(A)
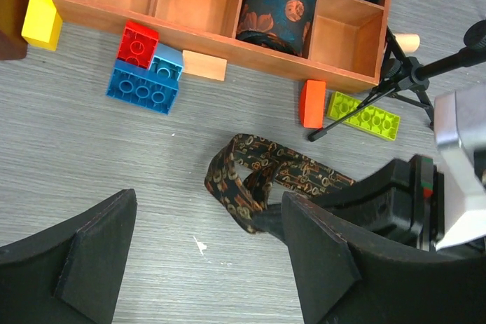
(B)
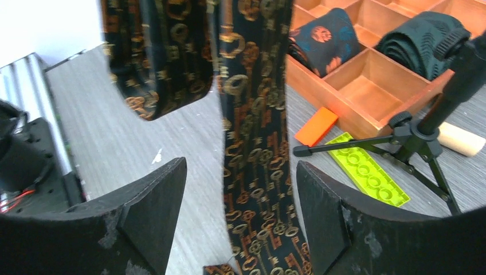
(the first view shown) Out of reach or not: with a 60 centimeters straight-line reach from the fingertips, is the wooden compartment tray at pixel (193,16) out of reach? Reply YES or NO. NO.
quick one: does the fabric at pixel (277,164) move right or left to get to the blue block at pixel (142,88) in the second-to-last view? Left.
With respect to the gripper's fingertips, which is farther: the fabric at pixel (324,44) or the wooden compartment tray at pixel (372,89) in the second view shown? The wooden compartment tray.
